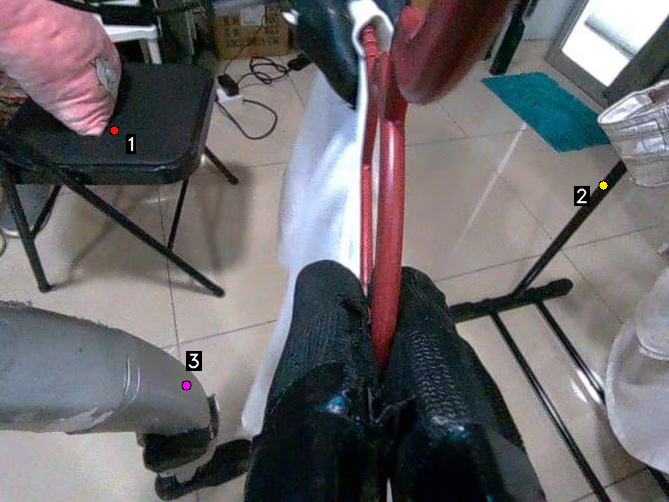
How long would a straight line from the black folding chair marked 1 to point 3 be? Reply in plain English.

They're about 57.4 cm apart.

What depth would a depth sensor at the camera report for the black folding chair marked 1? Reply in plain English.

The depth is 81.3 cm.

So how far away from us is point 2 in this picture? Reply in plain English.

Around 75.7 cm.

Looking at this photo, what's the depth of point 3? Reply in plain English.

The depth is 47.9 cm.

